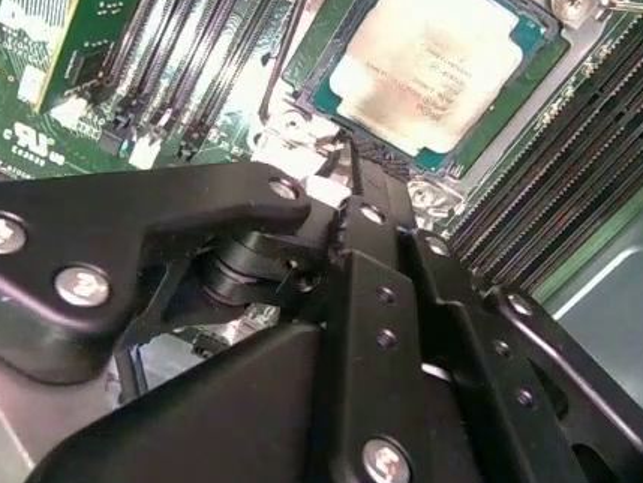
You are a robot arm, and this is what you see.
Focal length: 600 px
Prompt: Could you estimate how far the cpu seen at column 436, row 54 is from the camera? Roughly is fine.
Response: I'd say 16 centimeters.

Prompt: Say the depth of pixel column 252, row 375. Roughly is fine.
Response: It's 7 centimeters away.

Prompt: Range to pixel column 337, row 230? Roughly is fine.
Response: About 11 centimeters from the camera.

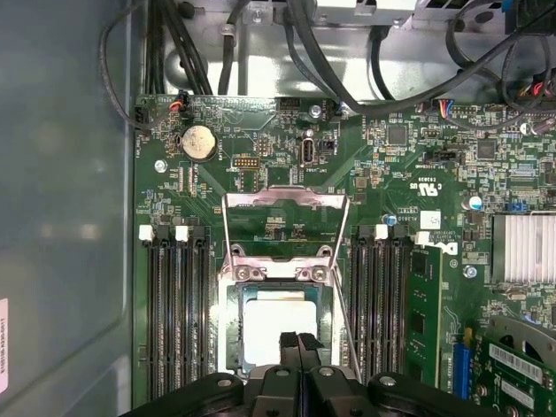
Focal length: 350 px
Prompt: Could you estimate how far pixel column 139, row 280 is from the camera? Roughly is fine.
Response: I'd say 21 centimeters.

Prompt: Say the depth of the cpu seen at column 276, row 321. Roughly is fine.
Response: It's 21 centimeters away.

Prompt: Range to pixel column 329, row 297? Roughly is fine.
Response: About 22 centimeters from the camera.

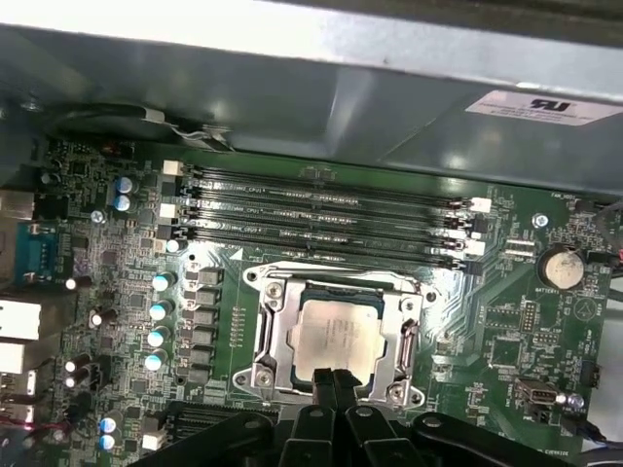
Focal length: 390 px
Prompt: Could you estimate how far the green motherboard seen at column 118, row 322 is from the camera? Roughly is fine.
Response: I'd say 20 centimeters.

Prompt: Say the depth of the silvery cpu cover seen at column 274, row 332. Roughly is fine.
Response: It's 20 centimeters away.

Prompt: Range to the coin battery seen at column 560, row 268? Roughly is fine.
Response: About 20 centimeters from the camera.

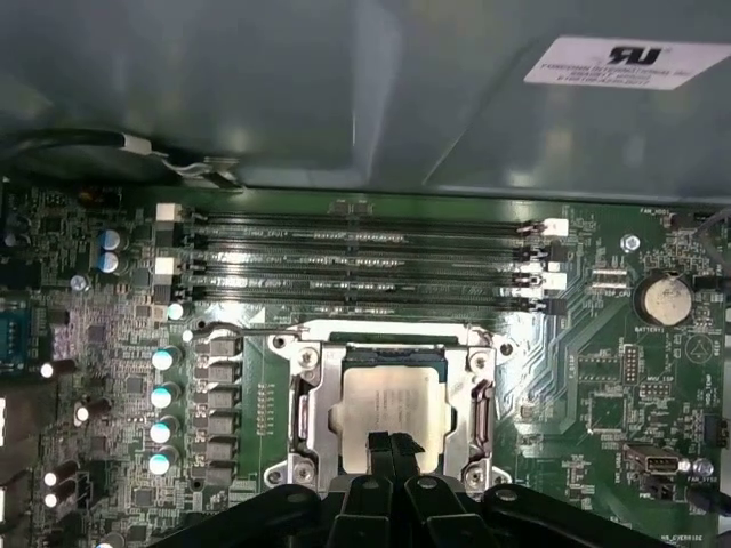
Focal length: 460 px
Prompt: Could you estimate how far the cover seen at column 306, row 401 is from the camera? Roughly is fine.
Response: I'd say 18 centimeters.

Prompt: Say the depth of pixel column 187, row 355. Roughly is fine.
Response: It's 19 centimeters away.

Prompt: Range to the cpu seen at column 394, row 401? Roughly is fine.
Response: About 18 centimeters from the camera.

